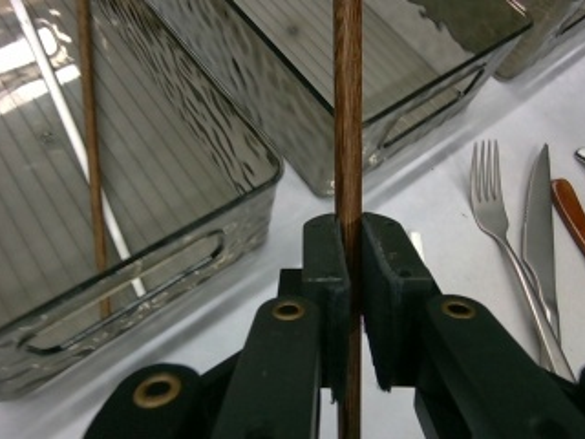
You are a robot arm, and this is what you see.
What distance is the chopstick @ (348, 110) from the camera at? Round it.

4 inches

